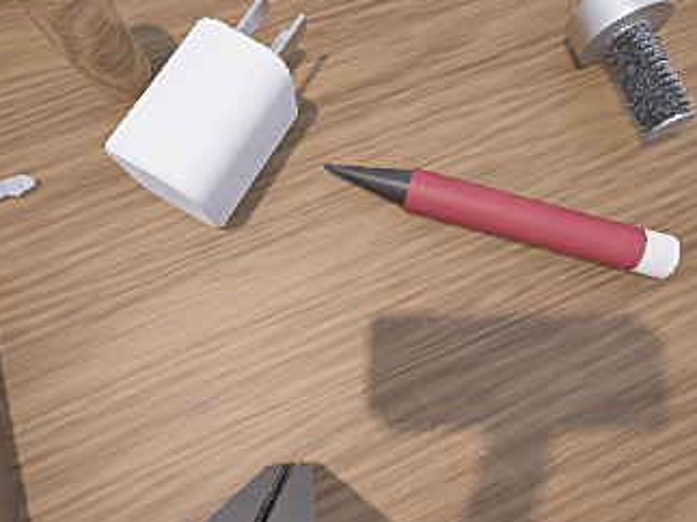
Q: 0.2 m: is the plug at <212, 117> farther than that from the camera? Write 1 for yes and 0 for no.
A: 0
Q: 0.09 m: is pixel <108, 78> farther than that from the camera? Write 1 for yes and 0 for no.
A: 1
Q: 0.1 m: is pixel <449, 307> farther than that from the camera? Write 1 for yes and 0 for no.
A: 1
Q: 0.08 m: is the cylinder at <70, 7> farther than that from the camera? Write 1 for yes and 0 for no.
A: 1
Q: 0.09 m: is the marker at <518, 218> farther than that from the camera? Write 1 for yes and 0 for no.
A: 1
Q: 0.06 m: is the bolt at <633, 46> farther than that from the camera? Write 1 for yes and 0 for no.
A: 1
